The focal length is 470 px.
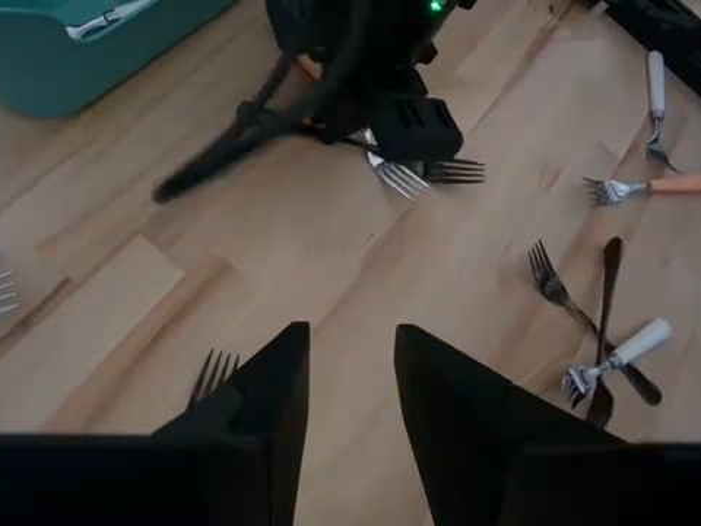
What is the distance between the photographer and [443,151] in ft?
0.974

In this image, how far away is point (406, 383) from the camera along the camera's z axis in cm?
9.5

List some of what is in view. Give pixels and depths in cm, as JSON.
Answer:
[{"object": "silver fork", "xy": [399, 178], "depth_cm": 39.9}]

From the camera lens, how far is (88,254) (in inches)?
11.77

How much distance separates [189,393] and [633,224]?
0.434 metres

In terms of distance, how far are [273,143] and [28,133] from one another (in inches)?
6.75

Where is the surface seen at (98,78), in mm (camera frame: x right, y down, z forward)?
(-168, -123, 303)

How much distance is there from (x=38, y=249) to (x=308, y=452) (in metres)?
0.221

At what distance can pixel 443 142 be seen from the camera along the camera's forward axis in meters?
0.292

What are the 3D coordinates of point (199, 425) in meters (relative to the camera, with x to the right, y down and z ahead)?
(-0.019, 0.021, 0.059)

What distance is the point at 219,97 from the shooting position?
0.364 m

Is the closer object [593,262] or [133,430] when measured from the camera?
[133,430]

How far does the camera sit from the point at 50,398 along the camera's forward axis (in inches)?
10.58

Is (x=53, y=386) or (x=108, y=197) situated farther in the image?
(x=108, y=197)

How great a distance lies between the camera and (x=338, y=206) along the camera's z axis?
0.372 meters

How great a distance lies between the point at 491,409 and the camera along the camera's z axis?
0.219 feet

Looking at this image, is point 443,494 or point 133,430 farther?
point 133,430

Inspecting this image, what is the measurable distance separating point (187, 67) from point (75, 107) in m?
0.093
